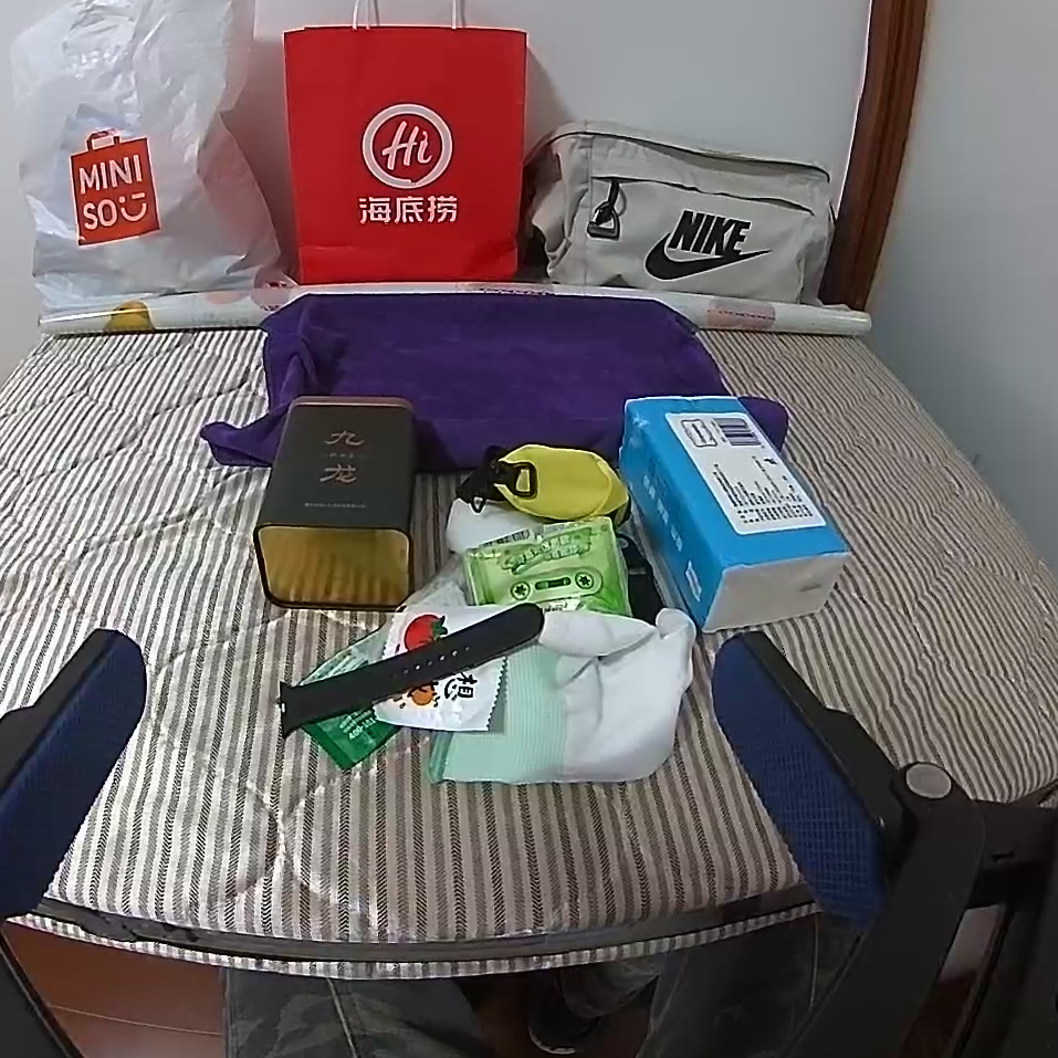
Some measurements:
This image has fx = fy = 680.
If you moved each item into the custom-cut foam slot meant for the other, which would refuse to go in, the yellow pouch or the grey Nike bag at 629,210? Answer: The grey Nike bag.
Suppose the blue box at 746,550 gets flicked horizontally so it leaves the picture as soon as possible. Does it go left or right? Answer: Right.
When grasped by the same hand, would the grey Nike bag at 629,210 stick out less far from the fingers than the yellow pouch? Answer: No.
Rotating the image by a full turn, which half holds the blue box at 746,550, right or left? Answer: Right.
